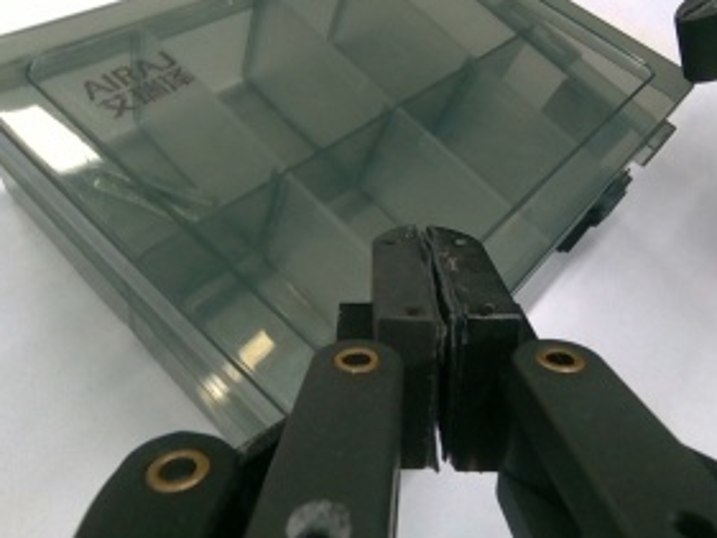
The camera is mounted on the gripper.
how far is point (458,121) from the box at (312,128) in real life
Give it in cm. Just the number.
5.6
Report the point-to-point distance between point (603,138) and point (452,335). Give it in cm. Just the number.
15.1
Say which is nearer to the lens: the box at (312,128) or point (310,228).
point (310,228)
Say the depth of point (603,138). Give it in cm. Just the number.
19.9
I'd like the distance from the camera to point (452,335). Give it in cm. Just the number.
8.2
the depth at point (327,381), in cm? Just the number.
7.1
Point (80,54) is how far from point (327,381), in cm? Just the number.
13.7
